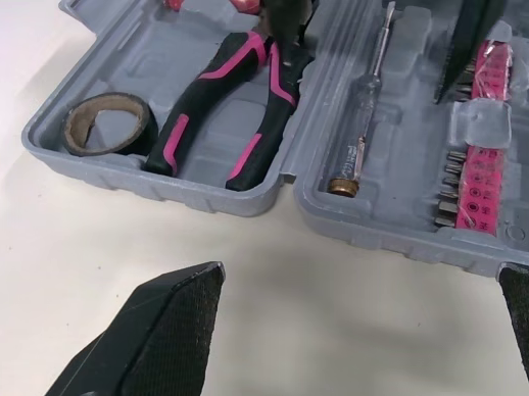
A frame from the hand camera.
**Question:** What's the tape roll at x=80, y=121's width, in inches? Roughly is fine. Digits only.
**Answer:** 2

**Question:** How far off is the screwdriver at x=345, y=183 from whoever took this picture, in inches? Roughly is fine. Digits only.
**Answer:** 7

